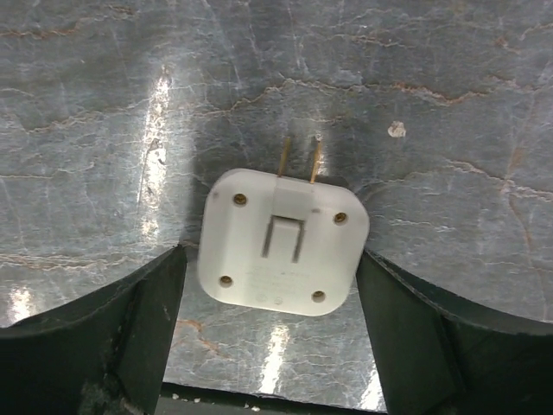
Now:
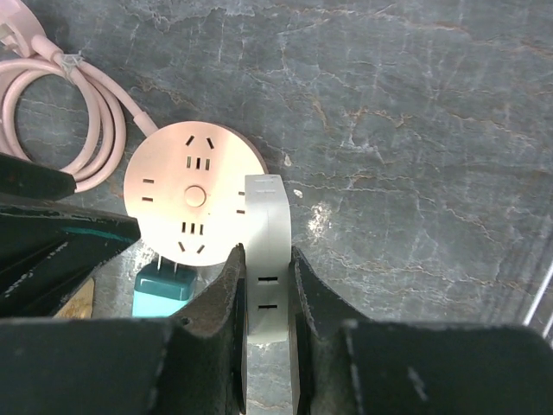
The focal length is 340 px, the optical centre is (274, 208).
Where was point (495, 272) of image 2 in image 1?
out of view
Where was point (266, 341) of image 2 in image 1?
moved
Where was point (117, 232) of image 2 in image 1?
moved
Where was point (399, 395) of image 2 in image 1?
on the gripper
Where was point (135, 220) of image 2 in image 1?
moved
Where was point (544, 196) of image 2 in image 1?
out of view
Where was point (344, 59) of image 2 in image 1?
out of view
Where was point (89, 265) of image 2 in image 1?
moved
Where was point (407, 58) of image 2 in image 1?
out of view
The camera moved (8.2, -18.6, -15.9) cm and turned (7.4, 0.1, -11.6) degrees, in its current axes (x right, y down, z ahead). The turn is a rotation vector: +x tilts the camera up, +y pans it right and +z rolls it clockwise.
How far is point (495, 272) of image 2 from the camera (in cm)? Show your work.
Match in image 1: out of view, so can't triangulate
Depth by eye ≈ 26.6 cm
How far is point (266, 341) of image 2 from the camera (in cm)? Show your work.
Match in image 1: it moved, so can't triangulate
Depth by eye ≈ 13.5 cm
